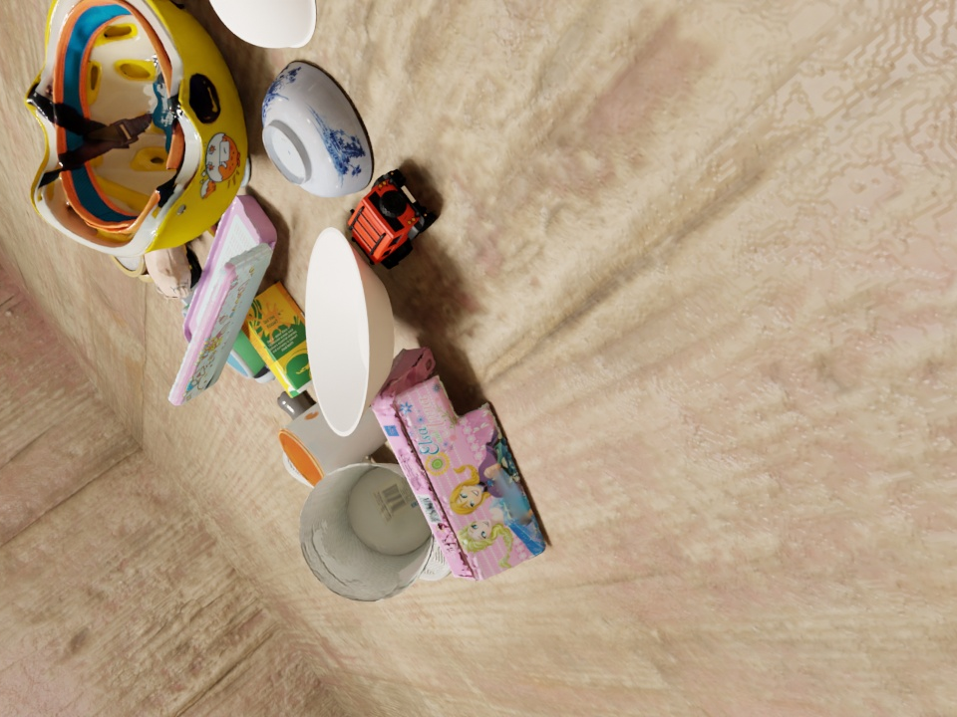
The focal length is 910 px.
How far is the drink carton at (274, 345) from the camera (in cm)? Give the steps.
Opposite edges: (254, 298), (310, 381)
True size ≈ 11.2 cm
Size in the image = sqrt((310 - 254)^2 + (381 - 298)^2) = 100 px
Distance = focal length * true size / size in the image = 910 * 11.2 / 100 = 101.9 cm
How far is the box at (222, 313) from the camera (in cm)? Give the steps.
Opposite edges: (255, 199), (175, 406)
True size ≈ 23.3 cm
Size in the image = sqrt((255 - 175)^2 + (406 - 199)^2) = 222 px
Distance = focal length * true size / size in the image = 910 * 23.3 / 222 = 95.5 cm
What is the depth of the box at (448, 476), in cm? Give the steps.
Opposite edges: (402, 350), (509, 568)
True size ≈ 22.1 cm
Size in the image = sqrt((509 - 402)^2 + (568 - 350)^2) = 243 px
Distance = focal length * true size / size in the image = 910 * 22.1 / 243 = 82.8 cm
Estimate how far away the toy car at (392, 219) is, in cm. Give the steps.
Opposite edges: (361, 250), (414, 197)
True size ≈ 5.7 cm
Size in the image = sqrt((414 - 361)^2 + (250 - 197)^2) = 75 px
Distance = focal length * true size / size in the image = 910 * 5.7 / 75 = 69.2 cm
